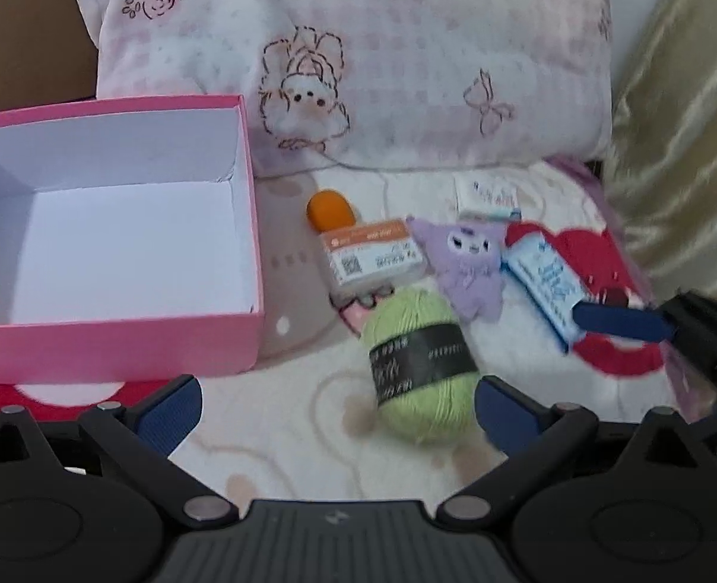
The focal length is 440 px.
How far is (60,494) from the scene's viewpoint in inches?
2.17

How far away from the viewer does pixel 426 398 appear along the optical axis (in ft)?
0.99

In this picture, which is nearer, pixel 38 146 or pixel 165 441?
pixel 165 441

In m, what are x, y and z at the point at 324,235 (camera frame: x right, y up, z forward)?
(-0.029, 0.050, 0.389)

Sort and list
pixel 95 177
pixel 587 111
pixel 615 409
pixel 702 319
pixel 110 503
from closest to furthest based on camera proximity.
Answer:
pixel 110 503 < pixel 702 319 < pixel 95 177 < pixel 615 409 < pixel 587 111

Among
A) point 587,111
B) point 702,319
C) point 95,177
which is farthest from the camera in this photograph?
point 587,111

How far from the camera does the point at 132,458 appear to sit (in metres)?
0.07

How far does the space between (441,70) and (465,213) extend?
0.517 ft

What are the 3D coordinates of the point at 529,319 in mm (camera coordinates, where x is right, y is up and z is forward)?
(175, -29, 430)

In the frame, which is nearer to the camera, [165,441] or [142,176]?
[165,441]

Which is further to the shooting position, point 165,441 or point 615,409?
point 615,409

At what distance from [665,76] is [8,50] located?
105.8 cm

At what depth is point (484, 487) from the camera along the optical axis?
0.223ft

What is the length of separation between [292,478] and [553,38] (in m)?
0.54

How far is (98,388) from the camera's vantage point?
0.974ft

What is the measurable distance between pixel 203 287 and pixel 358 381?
154 millimetres

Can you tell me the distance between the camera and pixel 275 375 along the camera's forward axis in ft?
1.13

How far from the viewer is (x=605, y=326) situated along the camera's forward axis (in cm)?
21.0

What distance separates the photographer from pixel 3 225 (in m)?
0.33

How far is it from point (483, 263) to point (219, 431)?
0.907ft

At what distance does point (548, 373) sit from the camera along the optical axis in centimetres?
40.1

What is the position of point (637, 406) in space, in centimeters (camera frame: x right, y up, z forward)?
(30.6, -12.7, 40.4)

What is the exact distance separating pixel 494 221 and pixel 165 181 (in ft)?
1.17
